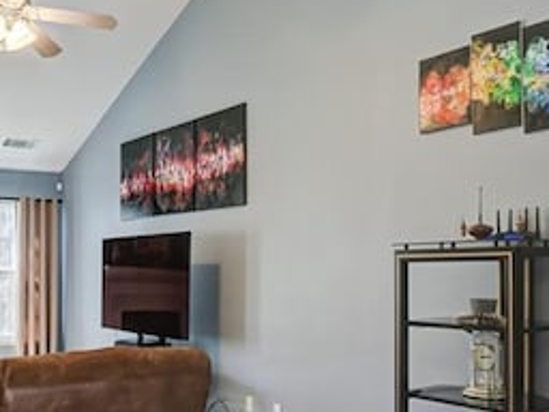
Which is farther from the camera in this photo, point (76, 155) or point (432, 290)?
point (76, 155)

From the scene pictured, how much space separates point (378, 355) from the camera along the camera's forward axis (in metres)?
4.21

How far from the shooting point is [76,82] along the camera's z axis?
6293 millimetres

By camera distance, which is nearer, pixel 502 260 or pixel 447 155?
pixel 502 260

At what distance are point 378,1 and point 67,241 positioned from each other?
15.5 ft

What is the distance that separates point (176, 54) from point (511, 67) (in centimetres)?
305

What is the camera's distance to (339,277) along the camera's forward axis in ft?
14.7

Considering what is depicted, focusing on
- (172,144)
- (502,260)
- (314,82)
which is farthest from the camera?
(172,144)

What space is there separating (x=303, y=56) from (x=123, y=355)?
2.72m

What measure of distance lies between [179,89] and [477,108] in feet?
9.23

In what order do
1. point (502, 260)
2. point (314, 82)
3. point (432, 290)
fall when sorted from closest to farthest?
1. point (502, 260)
2. point (432, 290)
3. point (314, 82)

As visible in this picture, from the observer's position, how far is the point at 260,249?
200 inches

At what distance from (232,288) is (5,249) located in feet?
11.7

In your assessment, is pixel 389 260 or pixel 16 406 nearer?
pixel 16 406

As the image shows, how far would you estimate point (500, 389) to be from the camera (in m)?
3.29

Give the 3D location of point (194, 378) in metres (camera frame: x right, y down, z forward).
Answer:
(-0.36, 0.78, 3.02)

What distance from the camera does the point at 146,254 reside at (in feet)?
18.5

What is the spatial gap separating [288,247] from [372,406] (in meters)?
1.22

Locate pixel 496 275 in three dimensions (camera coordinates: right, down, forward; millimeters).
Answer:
(1082, 367, 3727)

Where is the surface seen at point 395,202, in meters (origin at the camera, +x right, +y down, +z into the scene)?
(0.67, 0.00, 4.22)

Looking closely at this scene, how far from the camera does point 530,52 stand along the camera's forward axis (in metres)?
3.69

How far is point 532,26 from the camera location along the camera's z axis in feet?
12.1

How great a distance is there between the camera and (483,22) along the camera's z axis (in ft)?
12.8
